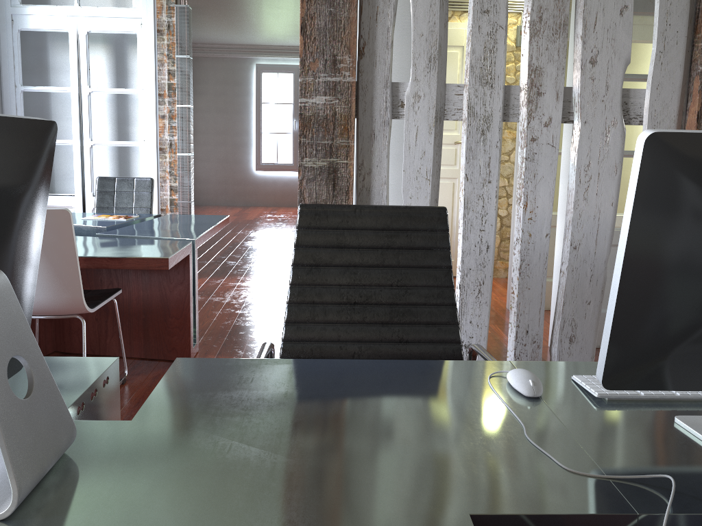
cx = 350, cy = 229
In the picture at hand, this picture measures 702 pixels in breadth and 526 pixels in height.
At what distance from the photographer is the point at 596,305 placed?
6.84 feet

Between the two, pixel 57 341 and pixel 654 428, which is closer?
pixel 654 428

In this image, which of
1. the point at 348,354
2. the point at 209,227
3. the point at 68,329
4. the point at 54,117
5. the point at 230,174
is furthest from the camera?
the point at 230,174

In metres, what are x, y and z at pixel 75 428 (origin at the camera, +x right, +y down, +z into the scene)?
(-0.40, 0.29, 0.88)

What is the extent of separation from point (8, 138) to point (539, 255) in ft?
5.47

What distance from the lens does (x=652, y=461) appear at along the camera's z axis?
2.93ft

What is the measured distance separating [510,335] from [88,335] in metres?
2.38

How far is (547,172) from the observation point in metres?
2.01

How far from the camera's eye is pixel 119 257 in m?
2.78

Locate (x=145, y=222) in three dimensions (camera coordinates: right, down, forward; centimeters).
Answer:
(-134, -4, 396)

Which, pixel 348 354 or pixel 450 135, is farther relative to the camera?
pixel 450 135

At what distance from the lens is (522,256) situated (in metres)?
2.05

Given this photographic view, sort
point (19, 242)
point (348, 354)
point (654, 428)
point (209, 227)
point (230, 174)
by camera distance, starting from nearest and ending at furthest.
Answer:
point (19, 242) < point (654, 428) < point (348, 354) < point (209, 227) < point (230, 174)

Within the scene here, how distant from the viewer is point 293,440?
94 centimetres

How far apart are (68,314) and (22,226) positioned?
6.30 feet

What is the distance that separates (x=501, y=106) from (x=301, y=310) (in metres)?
0.94

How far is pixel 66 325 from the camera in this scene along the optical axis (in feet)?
11.1

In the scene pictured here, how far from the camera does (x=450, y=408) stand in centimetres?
106

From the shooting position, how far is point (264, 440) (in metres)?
0.93

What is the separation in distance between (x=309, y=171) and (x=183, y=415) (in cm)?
107

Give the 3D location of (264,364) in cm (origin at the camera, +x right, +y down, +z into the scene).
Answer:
(-18, 28, 125)

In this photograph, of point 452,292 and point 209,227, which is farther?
point 209,227

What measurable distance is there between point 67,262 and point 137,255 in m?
0.41
